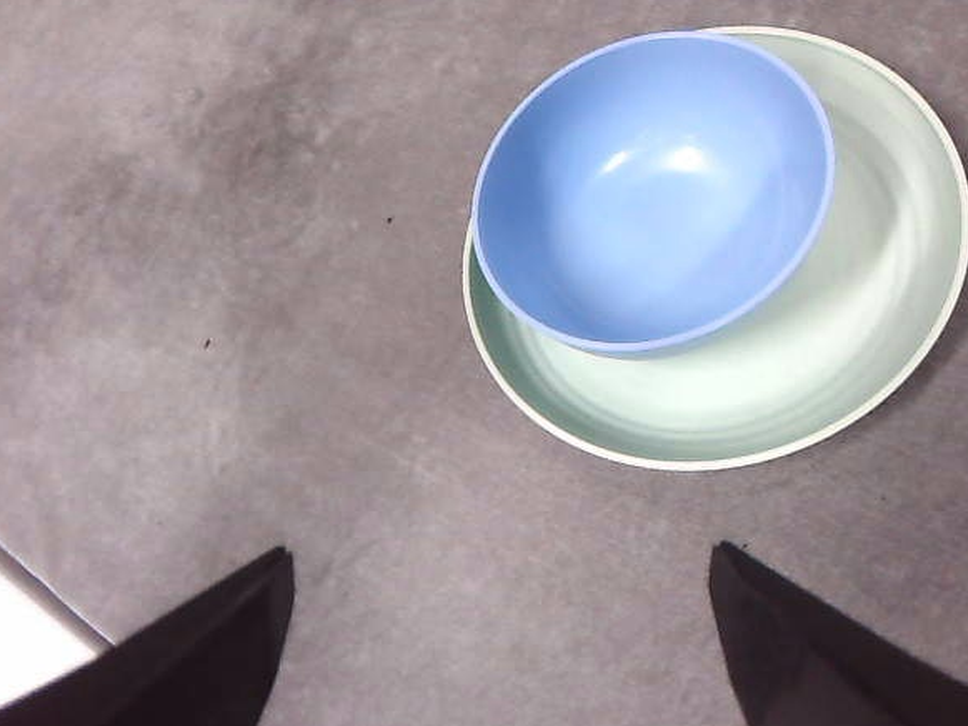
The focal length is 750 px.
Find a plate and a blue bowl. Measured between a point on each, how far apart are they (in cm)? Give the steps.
Plate: at (778, 382), depth ≈ 30.1 cm
Blue bowl: at (652, 192), depth ≈ 35.2 cm
Difference across the image ≈ 9.8 cm
Depth difference = 35.2 − 30.1 = 5.1 cm
Distance = √(difference across the image² + depth difference²) = √(9.8² + 5.1²) = 11.0 cm
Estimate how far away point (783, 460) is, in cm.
29.3
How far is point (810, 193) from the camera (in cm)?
28.1
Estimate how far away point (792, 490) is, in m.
0.288
